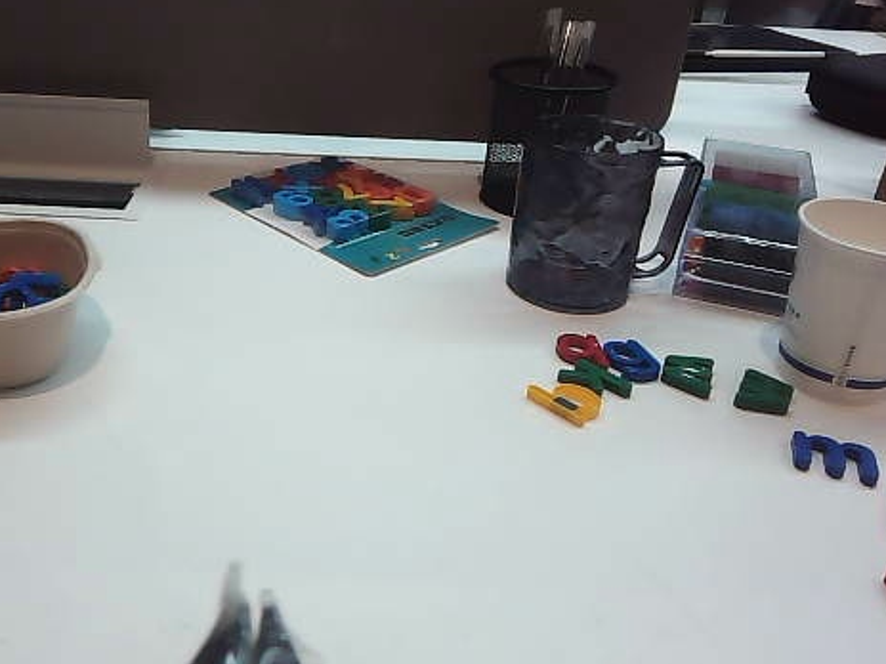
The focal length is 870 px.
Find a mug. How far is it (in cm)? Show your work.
Location: (590, 168)
Edges: (564, 312), (627, 123)
Apparent size = sqrt((627 - 564)^2 + (312 - 123)^2) = 199 px
Physical size ≈ 11.5 cm
Depth = focal length * physical size / apparent size = 870 * 11.5 / 199 = 50.3 cm
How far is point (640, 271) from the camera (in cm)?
53.3
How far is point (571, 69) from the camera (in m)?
0.648
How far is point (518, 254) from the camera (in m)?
0.521
